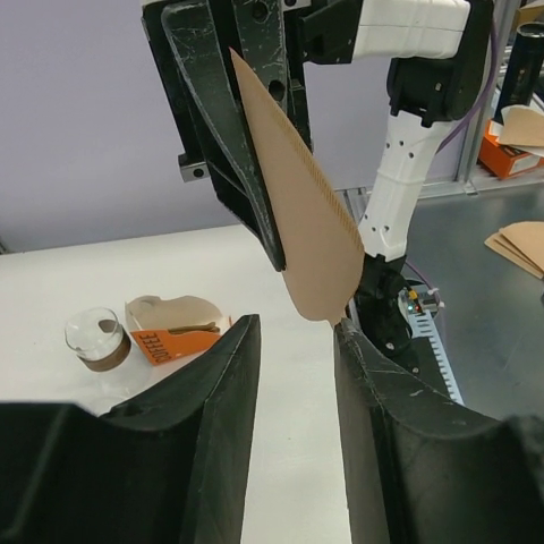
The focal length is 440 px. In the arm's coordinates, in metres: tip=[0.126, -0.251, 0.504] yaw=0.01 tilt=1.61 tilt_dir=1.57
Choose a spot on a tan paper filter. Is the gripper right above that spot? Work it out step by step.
Tan paper filter: at (309, 272)
Spot straight below the gripper: below the picture
Error right in the picture ≈ 0.005 m
Error up in the picture ≈ 0.030 m
Picture right, in the arm's axes = (cos(yaw), sin(yaw)) = (cos(0.01), sin(0.01)) = (1.000, 0.010)
Picture up, in the arm's axes = (-sin(yaw), cos(yaw)) = (-0.010, 1.000)
Move = error right × picture right + error up × picture up = 0.005 × (1.000, 0.010) + 0.030 × (-0.010, 1.000) = (0.005, 0.030) m
Goal = tip + move = (0.126, -0.251) + (0.005, 0.030) = (0.131, -0.221) m
Length of the move = √(0.005² + 0.030²) = 0.030 m
Lined up (within 0.02 m)? 0.030 ≥ 0.02, so no
